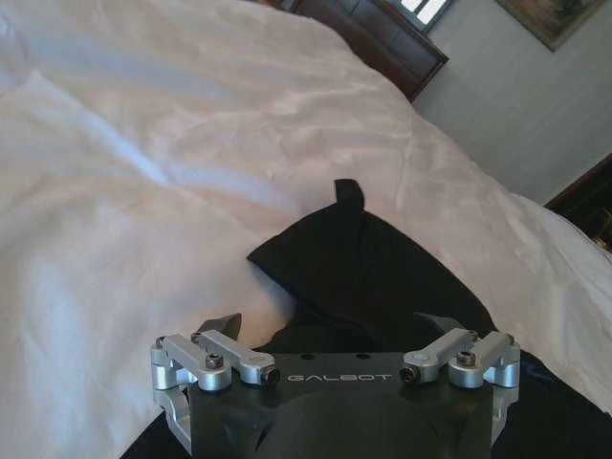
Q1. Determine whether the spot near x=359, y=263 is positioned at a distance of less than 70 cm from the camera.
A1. Yep.

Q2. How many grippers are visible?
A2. Just one

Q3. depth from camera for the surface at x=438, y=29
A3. Roughly 296.2 cm.

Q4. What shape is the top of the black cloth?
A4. It comes to a rough point with a small tab sticking up.

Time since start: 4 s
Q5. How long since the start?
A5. 4 seconds

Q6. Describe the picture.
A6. A robot gripper is held over black fabric lying on a bed with rumpled white bedding, with a dark wooden headboard and a pale wall behind.

